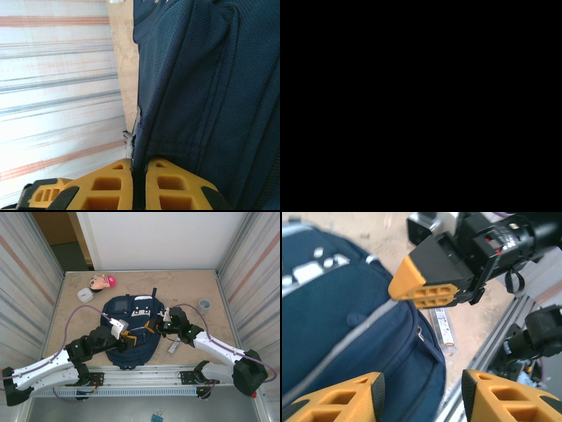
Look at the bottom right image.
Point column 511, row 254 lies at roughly 16.4 centimeters from the camera.
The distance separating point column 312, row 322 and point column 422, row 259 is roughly 14.4 centimeters.
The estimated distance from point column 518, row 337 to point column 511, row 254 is 30.4 centimeters.
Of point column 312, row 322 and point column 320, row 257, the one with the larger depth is point column 320, row 257.
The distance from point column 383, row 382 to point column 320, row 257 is 26.2 centimeters.
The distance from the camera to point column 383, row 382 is 9.4 centimeters.
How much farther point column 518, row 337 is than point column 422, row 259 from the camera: 24.9 centimeters.
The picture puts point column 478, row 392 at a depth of 6.8 centimeters.
